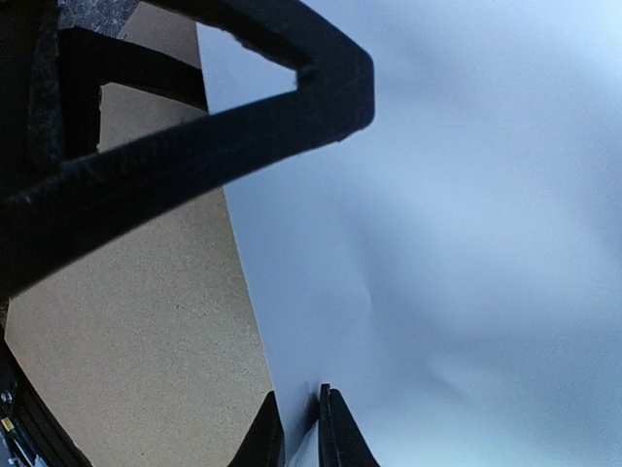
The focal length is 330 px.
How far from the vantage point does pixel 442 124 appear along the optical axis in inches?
5.12

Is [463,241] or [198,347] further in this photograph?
[198,347]

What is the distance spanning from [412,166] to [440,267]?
4.3 cm

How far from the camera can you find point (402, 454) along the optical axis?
12.1 cm

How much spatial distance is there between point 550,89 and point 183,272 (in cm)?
20.1

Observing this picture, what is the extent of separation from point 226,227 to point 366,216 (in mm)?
65

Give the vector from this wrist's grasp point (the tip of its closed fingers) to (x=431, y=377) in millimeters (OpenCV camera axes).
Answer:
(53, 8, 30)

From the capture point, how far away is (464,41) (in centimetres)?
13.2

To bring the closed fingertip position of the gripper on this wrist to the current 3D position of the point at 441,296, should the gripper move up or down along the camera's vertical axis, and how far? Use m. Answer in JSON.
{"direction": "up", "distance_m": 0.027}

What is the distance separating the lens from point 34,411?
19.9cm

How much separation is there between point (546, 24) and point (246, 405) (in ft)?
0.81

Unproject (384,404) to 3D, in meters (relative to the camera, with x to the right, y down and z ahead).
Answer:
(0.035, 0.073, 0.127)

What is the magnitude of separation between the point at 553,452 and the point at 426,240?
125mm

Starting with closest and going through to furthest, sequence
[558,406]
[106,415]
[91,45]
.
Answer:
[91,45] < [558,406] < [106,415]

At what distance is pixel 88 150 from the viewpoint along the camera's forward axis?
3.44 inches

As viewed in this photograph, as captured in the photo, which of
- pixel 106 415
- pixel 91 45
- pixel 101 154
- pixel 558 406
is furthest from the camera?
pixel 106 415

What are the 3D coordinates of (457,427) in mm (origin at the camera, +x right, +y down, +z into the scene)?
(67, 84, 117)

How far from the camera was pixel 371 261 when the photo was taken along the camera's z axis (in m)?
0.13

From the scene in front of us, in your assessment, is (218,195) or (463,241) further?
(218,195)

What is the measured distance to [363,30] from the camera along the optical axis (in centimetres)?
14.6

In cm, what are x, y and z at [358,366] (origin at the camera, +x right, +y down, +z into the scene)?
(2.3, 5.5, 13.0)

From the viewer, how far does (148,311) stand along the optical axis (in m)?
0.16

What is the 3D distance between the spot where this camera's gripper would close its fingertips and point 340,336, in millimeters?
41

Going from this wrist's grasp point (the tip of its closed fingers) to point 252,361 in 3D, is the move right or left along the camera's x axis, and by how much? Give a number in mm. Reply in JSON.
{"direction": "left", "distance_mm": 23}

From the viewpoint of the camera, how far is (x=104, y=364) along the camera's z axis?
172 mm

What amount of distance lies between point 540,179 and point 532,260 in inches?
1.36
